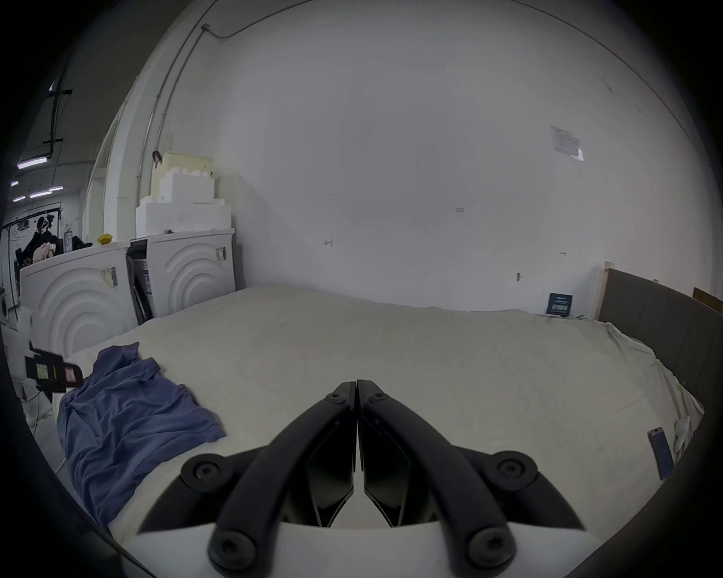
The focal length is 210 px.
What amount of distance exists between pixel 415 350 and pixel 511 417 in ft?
1.02

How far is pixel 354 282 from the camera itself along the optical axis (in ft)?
3.61

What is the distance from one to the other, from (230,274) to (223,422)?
106.8cm

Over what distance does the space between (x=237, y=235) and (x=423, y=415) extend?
1427 mm

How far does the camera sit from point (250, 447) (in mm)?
242

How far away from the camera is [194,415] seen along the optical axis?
0.865 ft

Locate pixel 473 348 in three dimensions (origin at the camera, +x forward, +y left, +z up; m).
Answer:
(0.568, -0.332, -0.175)

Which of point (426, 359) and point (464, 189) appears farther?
point (464, 189)

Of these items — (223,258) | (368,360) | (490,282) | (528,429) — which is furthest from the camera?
(223,258)

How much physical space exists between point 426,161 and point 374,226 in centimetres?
41.0

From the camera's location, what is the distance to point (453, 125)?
0.78m

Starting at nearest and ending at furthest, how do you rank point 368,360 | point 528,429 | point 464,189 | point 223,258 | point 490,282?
1. point 528,429
2. point 368,360
3. point 464,189
4. point 490,282
5. point 223,258

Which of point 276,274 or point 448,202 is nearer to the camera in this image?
point 448,202

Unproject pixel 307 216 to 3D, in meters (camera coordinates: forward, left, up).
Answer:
(1.087, 0.294, 0.393)

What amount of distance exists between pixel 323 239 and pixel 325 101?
822mm

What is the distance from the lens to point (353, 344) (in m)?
0.59

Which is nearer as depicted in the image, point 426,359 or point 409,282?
point 426,359

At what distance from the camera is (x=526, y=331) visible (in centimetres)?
65.6

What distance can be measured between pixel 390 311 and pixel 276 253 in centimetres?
76.0

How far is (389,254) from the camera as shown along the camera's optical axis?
1.02m

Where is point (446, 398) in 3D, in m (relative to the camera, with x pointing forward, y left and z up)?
(0.378, -0.171, -0.220)

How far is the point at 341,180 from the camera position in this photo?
39.09 inches

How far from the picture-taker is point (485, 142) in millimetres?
763
